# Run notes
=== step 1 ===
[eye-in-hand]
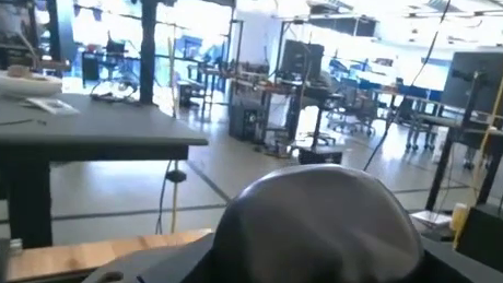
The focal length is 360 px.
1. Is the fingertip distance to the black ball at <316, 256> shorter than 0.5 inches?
no
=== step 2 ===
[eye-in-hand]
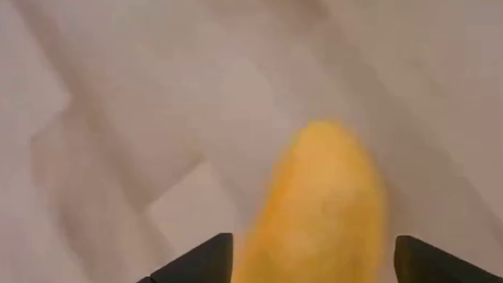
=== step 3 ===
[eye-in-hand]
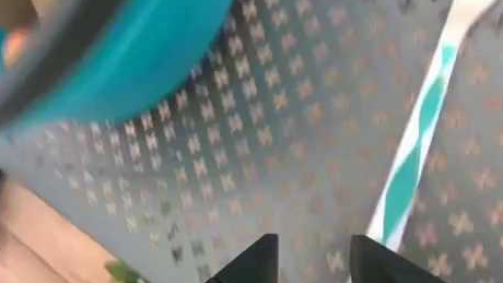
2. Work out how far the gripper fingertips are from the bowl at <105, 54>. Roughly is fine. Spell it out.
three inches
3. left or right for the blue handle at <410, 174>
right
